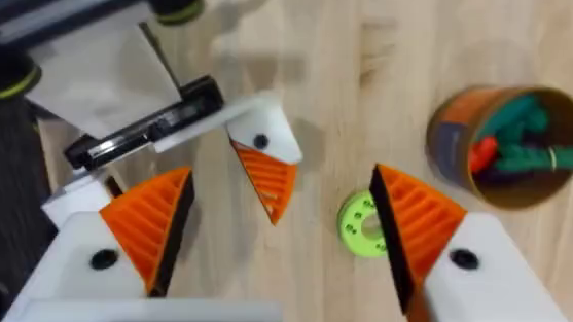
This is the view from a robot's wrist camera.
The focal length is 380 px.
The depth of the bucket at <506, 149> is 42 cm.
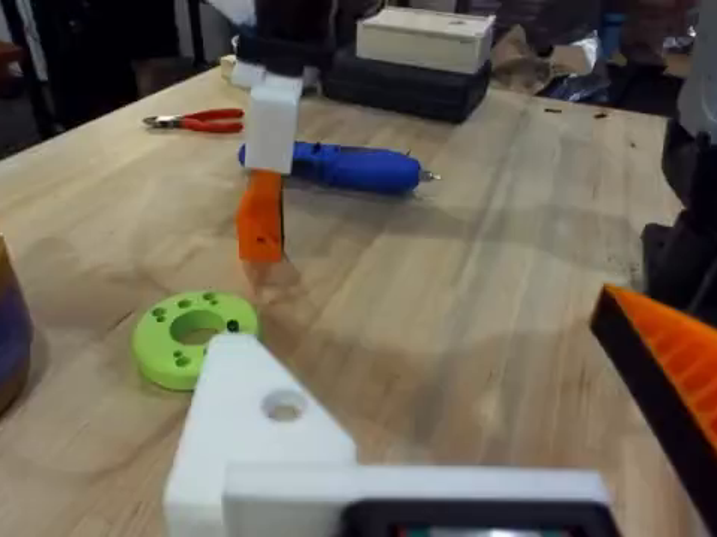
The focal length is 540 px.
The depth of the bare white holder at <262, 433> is 12 cm.
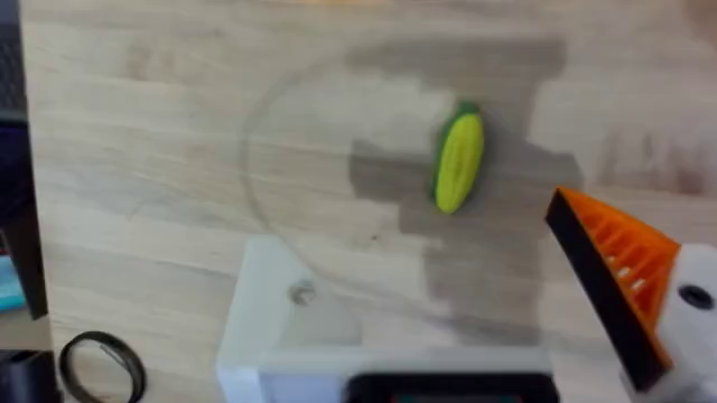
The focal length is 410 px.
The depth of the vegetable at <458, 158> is 32 cm.
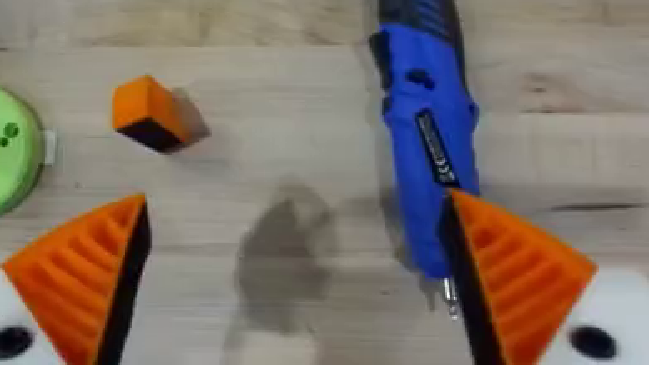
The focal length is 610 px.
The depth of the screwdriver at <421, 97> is 35 cm.
